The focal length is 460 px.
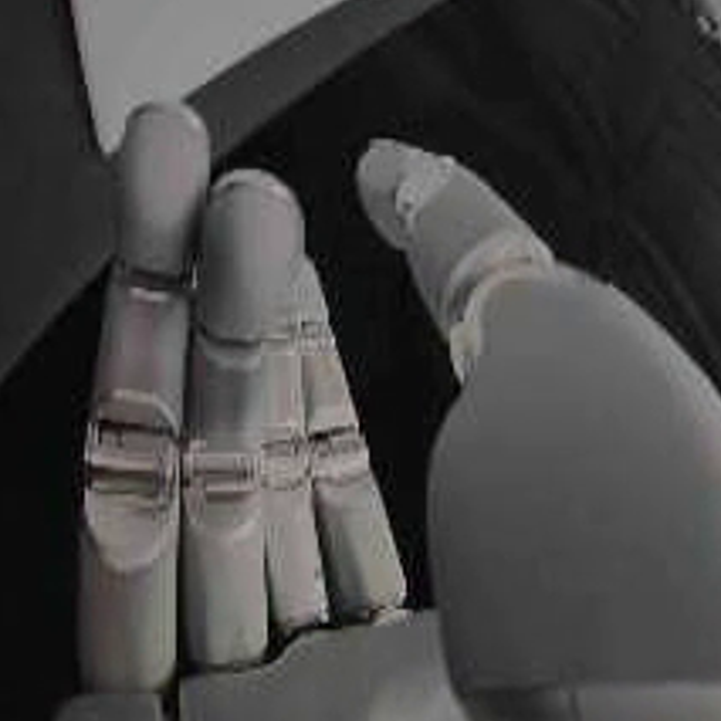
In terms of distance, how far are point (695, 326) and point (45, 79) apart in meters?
1.186

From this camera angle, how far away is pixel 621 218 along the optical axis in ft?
2.833

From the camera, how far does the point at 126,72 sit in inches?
5.62

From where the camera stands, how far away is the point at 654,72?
3.560 feet

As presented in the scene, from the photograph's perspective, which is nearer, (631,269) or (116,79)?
(116,79)

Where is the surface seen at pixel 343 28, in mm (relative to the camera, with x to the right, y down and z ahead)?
(-15, -180, 279)

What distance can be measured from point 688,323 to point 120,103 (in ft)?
3.704

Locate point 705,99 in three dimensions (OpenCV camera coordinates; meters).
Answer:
(1.183, -0.736, 1.192)

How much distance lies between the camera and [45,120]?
140mm

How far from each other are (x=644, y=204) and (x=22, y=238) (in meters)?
1.127

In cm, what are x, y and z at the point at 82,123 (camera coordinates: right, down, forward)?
(-11.4, -7.6, 15.8)

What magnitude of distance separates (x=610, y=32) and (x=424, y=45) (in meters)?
0.720

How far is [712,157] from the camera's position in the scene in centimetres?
110.7

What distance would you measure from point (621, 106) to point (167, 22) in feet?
3.855

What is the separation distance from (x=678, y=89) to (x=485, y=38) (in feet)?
2.706

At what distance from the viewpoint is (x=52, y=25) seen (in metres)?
0.114

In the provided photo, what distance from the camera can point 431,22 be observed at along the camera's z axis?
30.08 inches

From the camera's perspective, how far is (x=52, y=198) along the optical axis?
0.170 m

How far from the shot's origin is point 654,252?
2.916 ft
